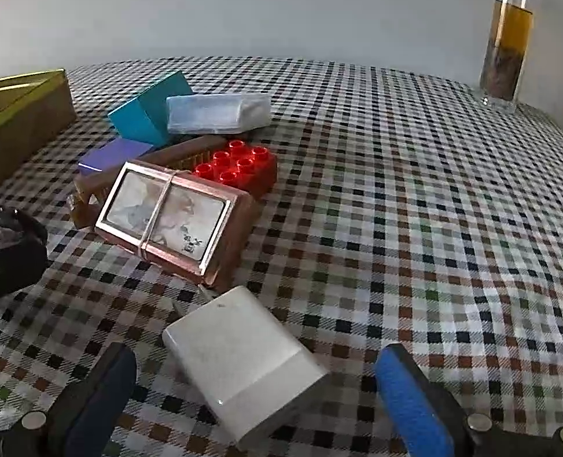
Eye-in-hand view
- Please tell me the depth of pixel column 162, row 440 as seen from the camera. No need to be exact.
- Close to 0.10 meters.
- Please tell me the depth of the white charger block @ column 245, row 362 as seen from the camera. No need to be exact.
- Close to 0.10 meters.
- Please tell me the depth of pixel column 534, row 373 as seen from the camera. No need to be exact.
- Close to 0.12 meters.
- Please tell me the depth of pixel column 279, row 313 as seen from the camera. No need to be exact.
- Close to 0.14 meters.
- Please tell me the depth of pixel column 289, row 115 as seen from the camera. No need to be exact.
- Close to 0.29 meters.
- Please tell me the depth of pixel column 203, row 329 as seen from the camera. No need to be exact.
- Close to 0.11 meters.
